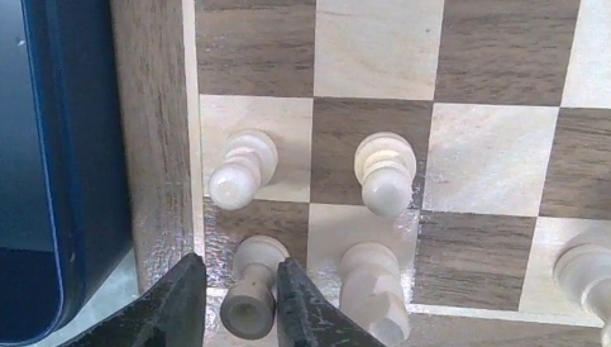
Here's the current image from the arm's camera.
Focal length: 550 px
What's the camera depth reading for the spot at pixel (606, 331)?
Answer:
Around 5 in.
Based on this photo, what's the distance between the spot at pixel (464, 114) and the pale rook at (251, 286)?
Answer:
Around 3 in.
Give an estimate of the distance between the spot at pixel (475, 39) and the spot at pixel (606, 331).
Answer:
Around 3 in.
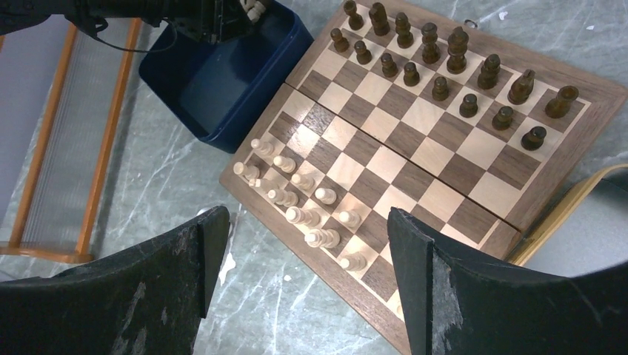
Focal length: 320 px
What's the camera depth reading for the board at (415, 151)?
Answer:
Around 12 in.
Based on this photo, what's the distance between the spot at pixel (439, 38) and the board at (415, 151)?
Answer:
Around 5 in.
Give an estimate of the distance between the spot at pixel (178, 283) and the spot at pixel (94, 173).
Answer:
Around 19 in.
